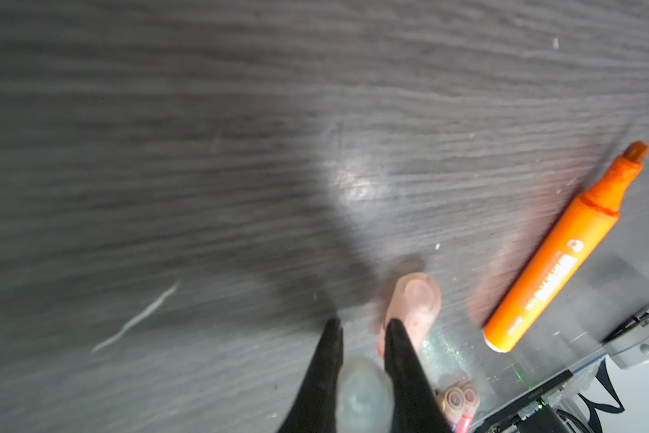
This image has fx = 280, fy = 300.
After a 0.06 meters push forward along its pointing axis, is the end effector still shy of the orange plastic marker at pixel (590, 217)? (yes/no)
no
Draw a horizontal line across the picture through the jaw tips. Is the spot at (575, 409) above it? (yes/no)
no
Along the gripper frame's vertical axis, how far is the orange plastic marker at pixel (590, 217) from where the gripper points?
0.026 meters up
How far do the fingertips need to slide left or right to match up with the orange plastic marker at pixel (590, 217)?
0.089 meters to the right
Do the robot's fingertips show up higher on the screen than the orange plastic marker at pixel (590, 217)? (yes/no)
no
